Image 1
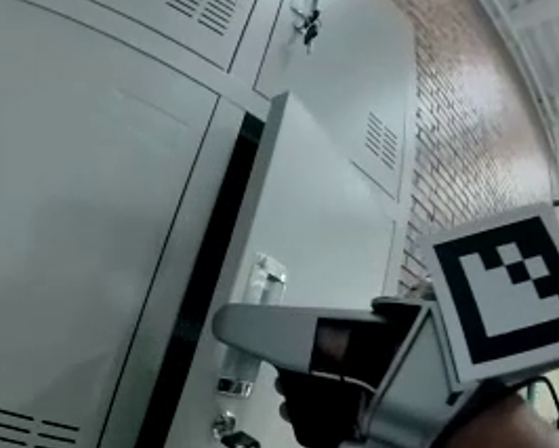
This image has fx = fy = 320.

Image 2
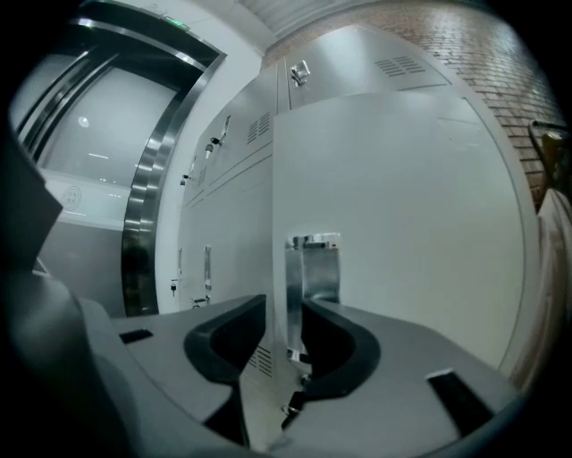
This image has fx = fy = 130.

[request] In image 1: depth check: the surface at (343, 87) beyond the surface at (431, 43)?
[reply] No.
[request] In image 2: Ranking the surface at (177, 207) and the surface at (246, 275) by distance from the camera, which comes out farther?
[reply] The surface at (177, 207).
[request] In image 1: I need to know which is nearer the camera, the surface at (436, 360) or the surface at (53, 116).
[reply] The surface at (436, 360).
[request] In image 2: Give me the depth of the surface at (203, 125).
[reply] 669 millimetres.
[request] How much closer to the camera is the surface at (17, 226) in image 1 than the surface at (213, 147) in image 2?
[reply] 223 millimetres.
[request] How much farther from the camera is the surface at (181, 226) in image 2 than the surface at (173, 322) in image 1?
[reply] 260 millimetres.
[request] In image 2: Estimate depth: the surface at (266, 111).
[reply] 248 millimetres.
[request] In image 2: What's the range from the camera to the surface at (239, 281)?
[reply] 218 millimetres.
